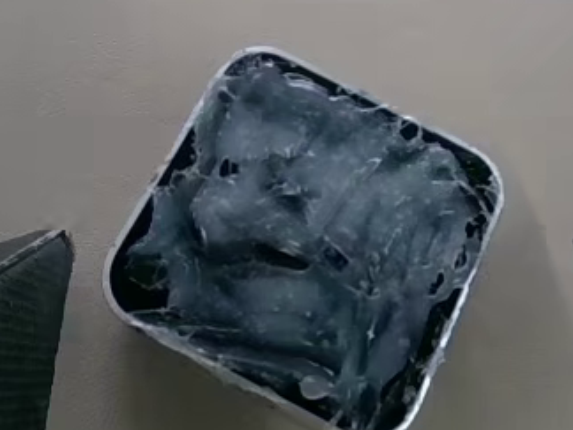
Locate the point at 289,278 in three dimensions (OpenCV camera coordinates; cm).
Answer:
(0.0, 0.9, 9.6)

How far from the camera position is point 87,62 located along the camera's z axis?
0.393 feet

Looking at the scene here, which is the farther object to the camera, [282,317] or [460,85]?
[460,85]

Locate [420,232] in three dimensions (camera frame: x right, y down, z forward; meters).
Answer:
(0.019, 0.002, 0.100)

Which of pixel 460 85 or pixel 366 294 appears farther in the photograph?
pixel 460 85

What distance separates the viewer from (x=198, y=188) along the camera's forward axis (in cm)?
9.9

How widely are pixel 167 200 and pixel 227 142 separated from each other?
1.2 cm

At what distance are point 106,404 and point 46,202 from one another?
3.3 centimetres

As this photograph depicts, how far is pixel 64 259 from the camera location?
9.3 centimetres

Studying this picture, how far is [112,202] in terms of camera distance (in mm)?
111

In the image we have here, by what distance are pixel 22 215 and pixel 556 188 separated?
3.41 inches

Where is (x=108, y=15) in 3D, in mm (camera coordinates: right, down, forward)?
(-32, -36, 124)

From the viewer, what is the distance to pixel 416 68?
125mm

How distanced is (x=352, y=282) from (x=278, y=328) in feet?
0.039

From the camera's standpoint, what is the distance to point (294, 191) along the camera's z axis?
3.91 inches

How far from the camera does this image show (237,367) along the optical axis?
0.303ft

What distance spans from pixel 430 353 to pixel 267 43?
0.202 feet

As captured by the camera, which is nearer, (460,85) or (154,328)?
(154,328)

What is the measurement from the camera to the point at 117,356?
0.338 feet

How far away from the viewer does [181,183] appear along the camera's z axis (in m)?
0.099
